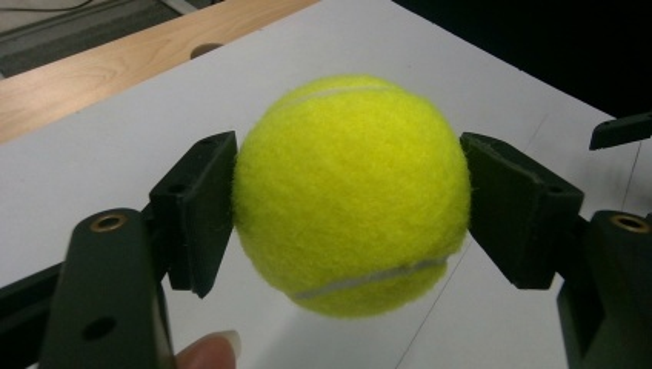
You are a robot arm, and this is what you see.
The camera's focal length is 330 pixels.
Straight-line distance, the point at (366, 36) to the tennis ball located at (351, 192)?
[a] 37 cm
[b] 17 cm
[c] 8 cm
a
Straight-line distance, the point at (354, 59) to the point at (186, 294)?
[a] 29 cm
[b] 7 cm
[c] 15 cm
a
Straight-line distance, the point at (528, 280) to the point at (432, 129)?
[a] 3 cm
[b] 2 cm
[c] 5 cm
c
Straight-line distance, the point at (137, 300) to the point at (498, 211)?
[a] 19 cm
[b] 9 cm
b
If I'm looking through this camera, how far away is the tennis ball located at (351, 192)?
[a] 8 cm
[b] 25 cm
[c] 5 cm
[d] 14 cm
a
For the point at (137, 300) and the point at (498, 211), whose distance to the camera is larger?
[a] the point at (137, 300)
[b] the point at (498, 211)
b
